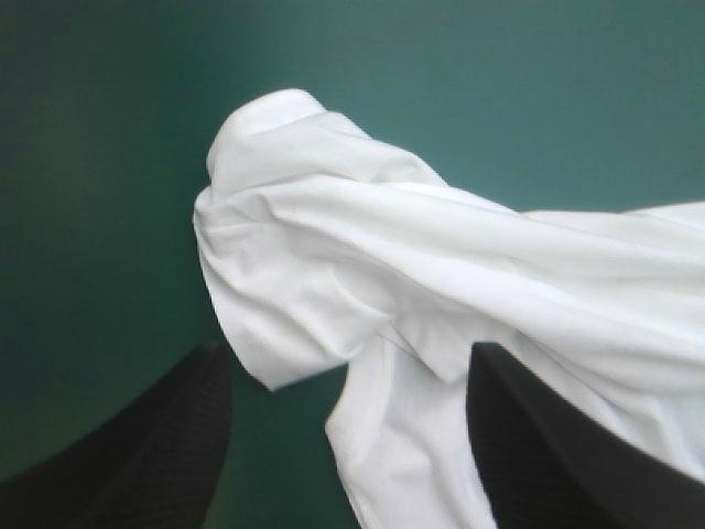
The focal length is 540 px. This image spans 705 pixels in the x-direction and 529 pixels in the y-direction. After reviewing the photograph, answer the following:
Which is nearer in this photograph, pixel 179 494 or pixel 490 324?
pixel 179 494

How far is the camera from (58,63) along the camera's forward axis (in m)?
0.34

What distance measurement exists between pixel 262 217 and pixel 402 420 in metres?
0.13

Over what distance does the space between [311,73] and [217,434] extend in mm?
268

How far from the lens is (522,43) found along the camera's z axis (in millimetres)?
332

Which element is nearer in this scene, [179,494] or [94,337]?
[179,494]

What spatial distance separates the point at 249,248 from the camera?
12.24 inches

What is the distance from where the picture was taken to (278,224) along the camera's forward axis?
0.31 metres

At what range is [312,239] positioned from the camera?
31.6 cm

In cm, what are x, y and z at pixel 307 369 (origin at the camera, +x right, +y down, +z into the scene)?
(-2.2, 7.3, 30.0)

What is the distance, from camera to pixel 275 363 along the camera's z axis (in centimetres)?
30.2

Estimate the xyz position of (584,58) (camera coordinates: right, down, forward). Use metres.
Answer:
(0.141, -0.107, 0.328)

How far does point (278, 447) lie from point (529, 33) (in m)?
0.28

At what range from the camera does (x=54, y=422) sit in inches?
12.10

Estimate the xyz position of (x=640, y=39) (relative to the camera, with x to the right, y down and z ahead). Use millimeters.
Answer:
(174, -118, 328)

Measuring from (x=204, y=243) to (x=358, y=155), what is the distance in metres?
0.10

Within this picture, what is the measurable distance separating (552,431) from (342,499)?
0.24 metres

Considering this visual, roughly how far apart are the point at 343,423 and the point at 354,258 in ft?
0.30

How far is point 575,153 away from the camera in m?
0.32

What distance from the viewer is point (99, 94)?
34.0cm

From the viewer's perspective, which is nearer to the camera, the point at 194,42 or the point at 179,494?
the point at 179,494
